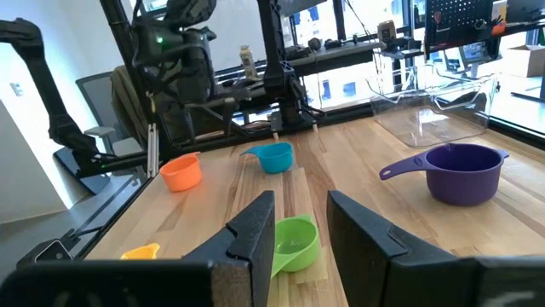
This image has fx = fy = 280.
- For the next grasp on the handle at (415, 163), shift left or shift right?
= right
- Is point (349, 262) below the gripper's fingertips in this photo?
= Yes.
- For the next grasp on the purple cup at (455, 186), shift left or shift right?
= right
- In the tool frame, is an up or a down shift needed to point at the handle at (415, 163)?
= down
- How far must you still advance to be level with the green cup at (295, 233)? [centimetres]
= 19.4
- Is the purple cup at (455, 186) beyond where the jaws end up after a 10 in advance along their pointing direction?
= No.
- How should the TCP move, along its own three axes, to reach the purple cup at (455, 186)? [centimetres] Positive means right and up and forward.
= (20.8, -10.1, 21.0)
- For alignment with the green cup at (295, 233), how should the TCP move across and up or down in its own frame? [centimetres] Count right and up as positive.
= (1.1, -15.9)
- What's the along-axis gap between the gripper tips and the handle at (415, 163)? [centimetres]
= 24.6
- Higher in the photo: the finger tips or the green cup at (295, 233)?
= The finger tips.
